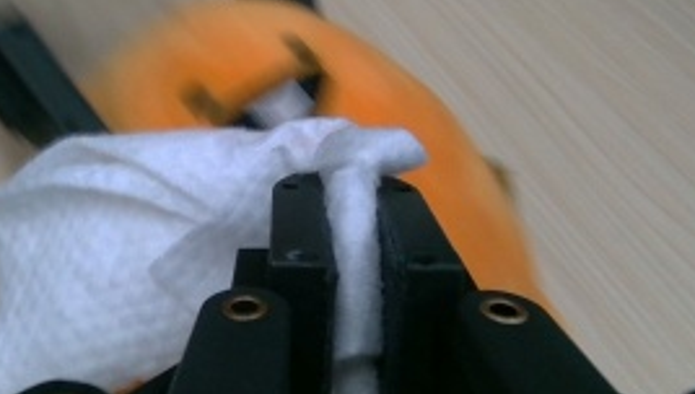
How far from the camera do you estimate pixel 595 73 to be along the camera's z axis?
0.35 metres

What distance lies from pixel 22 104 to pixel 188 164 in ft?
0.16

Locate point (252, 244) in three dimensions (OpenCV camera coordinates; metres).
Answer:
(-0.016, 0.008, 0.092)

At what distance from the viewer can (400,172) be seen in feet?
0.36

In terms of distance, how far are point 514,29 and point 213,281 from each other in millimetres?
317

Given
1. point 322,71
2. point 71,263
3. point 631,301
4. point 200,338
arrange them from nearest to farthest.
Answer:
point 200,338 < point 71,263 < point 322,71 < point 631,301

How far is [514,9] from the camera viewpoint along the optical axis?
36.9 cm

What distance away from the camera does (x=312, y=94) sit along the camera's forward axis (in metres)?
0.14

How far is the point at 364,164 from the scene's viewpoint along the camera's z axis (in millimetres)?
102

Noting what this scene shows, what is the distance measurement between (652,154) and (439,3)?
5.76 inches

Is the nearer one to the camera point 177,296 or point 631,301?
point 177,296

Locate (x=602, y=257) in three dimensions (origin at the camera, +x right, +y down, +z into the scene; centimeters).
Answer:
(11.4, 2.7, 26.9)

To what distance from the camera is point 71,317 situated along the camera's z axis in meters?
0.08

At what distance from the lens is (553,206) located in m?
0.28

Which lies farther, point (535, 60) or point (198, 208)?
point (535, 60)

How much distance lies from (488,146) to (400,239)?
220 millimetres

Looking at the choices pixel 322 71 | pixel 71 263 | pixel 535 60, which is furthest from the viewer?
pixel 535 60

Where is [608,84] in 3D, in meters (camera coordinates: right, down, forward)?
(0.153, -0.067, 0.351)

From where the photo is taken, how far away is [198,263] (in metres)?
0.09

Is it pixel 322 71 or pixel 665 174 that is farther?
pixel 665 174

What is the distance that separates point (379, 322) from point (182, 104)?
76mm

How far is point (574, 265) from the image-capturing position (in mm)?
261

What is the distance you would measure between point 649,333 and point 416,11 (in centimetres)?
20.6
